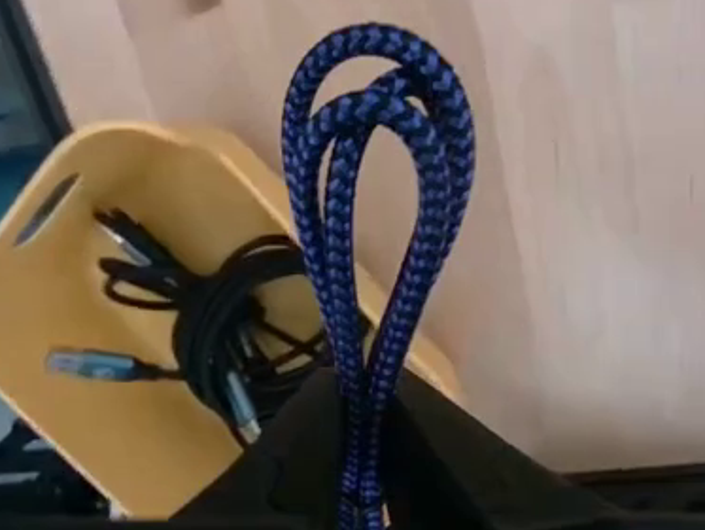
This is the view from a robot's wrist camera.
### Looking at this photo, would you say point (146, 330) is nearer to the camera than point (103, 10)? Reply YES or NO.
NO

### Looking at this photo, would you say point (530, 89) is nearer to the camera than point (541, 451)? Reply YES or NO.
YES

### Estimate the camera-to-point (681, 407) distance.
approximately 11.1 in

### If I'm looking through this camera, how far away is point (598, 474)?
approximately 11.7 in

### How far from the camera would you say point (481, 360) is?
approximately 11.4 in

